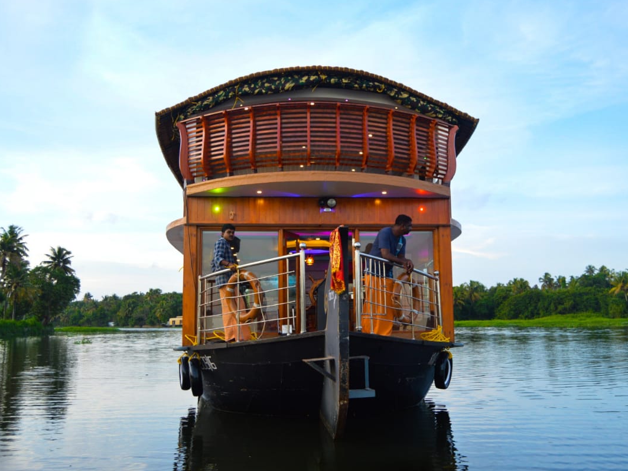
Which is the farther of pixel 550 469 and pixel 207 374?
pixel 207 374

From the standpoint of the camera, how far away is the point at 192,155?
9265 mm

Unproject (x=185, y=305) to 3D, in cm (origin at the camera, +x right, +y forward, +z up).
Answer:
(-190, 868, -103)

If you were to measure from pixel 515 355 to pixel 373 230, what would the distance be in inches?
536

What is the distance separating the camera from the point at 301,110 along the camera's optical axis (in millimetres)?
8709

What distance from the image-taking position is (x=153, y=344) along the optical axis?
35855mm

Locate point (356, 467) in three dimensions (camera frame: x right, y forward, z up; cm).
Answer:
(38, 526, -208)

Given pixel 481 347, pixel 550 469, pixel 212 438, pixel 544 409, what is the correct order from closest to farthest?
pixel 550 469 → pixel 212 438 → pixel 544 409 → pixel 481 347

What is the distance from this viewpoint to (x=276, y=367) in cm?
641

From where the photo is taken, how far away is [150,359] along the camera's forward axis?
21.4m

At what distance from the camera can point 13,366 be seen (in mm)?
17595

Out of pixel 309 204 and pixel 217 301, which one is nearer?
pixel 217 301

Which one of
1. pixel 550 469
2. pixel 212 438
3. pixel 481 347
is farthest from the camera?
pixel 481 347

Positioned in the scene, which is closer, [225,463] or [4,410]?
[225,463]

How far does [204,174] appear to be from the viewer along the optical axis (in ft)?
29.9

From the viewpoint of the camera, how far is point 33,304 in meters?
59.3

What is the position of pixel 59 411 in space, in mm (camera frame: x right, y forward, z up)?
(-3857, 8858, -2672)

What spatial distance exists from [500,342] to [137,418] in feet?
81.8

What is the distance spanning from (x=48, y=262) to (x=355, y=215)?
68520 mm

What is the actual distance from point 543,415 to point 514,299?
72992 millimetres

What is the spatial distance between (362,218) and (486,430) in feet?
11.4

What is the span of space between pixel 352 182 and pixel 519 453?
4.04 metres

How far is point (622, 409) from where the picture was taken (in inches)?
335
